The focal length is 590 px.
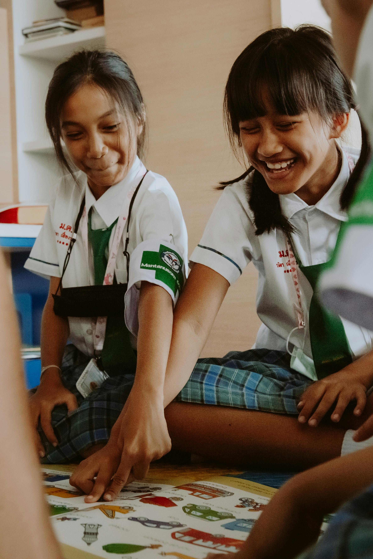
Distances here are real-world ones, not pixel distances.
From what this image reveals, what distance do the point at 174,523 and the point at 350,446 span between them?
0.97 feet

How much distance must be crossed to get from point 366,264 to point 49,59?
216 centimetres

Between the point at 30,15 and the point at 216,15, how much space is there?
2.66ft

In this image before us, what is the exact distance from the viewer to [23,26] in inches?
81.4

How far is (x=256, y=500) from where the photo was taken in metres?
0.65

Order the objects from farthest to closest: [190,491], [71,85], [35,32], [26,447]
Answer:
[35,32]
[71,85]
[190,491]
[26,447]

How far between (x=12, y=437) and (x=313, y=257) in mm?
726

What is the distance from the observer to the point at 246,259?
1.00 meters

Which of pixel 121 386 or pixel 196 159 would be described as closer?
pixel 121 386

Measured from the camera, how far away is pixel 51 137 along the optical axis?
114cm

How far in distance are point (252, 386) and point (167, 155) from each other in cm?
105

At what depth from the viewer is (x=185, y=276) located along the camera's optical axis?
1.00 metres

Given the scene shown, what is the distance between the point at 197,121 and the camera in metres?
1.69

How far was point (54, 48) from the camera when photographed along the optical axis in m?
2.01

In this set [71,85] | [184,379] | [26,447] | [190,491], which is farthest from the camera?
[71,85]

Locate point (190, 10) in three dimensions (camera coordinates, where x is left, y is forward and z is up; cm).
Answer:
(-1, 168, 77)

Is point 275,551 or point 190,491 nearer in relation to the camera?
point 275,551

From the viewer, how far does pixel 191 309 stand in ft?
2.93

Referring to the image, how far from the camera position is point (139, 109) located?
1.13m

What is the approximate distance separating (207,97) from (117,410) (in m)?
1.09

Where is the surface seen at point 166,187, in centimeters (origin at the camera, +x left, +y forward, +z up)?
(4, 110, 17)

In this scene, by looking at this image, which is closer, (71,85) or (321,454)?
(321,454)

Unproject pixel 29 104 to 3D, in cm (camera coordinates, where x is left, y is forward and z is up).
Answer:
(57, 212, 63)
